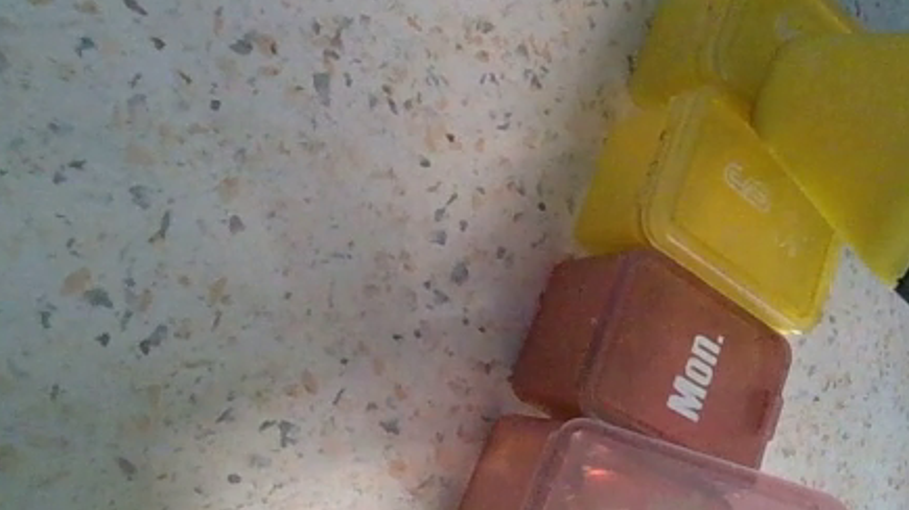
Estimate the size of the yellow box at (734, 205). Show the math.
Physical span ≈ 4.4 cm
Edges: (604, 150), (837, 248)
Span in the image = √((837 − 604)² + (248 − 150)²) = 253 px
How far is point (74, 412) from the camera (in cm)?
9.4
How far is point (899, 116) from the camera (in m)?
0.107
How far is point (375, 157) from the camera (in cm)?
11.6
